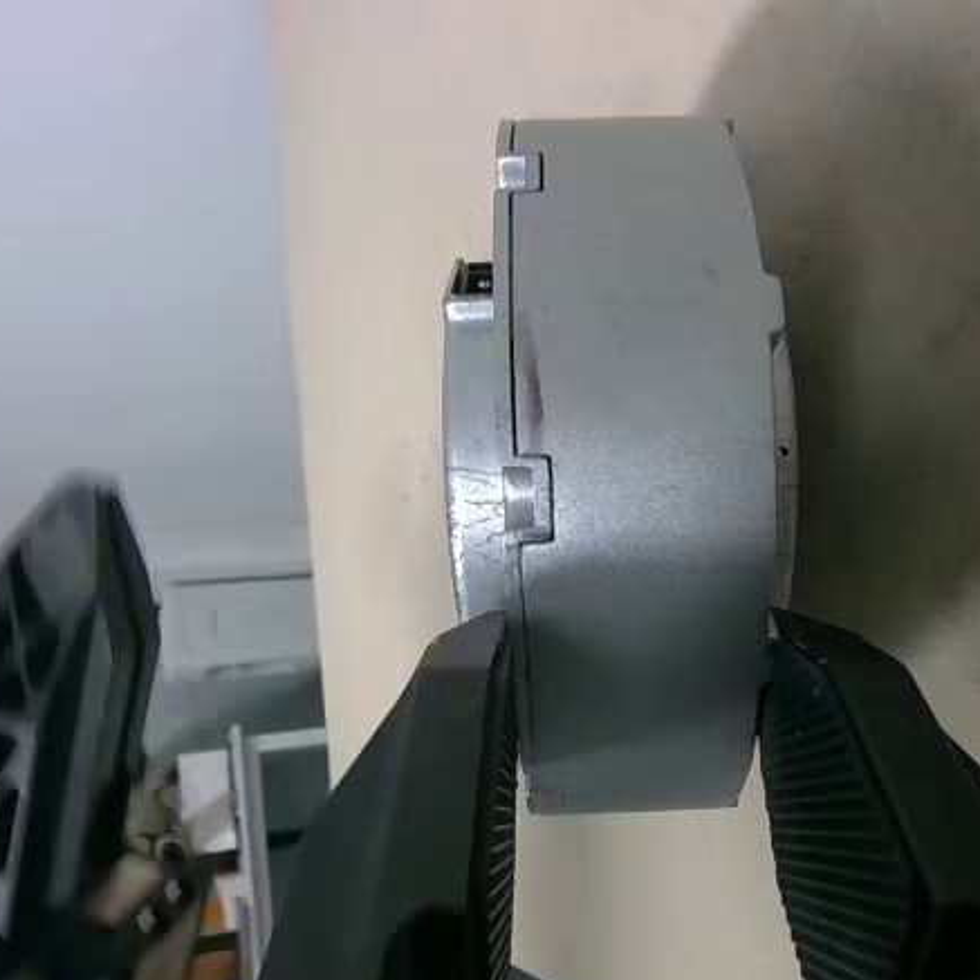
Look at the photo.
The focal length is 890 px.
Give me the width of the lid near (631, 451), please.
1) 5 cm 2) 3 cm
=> 2
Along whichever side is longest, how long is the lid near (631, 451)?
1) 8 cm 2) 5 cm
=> 1
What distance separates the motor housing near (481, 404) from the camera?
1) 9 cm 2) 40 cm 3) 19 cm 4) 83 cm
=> 1
